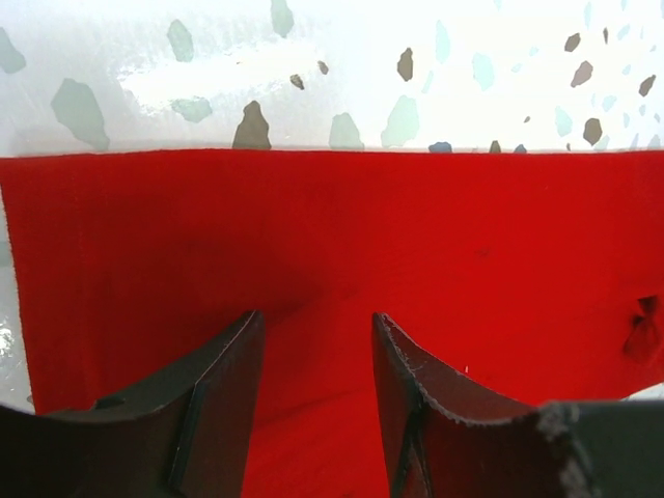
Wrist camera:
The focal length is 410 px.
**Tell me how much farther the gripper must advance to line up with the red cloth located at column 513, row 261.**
6.4 centimeters

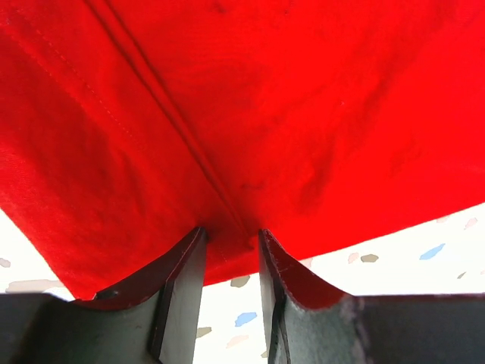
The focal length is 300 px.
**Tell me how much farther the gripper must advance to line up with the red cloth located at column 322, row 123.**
2.6 centimeters

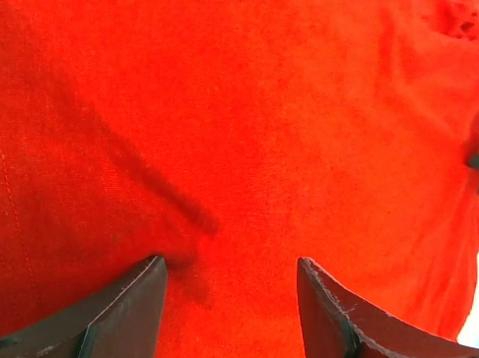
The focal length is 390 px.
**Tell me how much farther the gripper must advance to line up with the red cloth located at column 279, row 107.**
7.2 centimeters

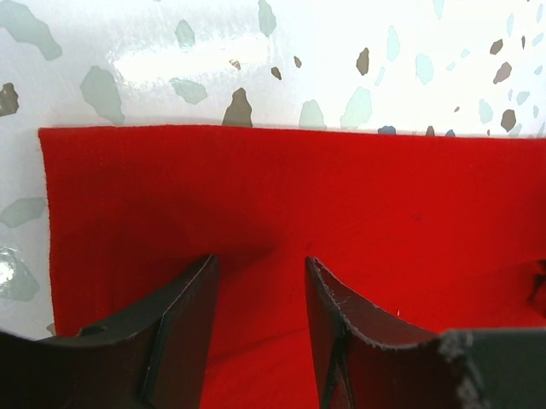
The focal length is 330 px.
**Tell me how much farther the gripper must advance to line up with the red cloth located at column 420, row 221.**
5.4 centimeters

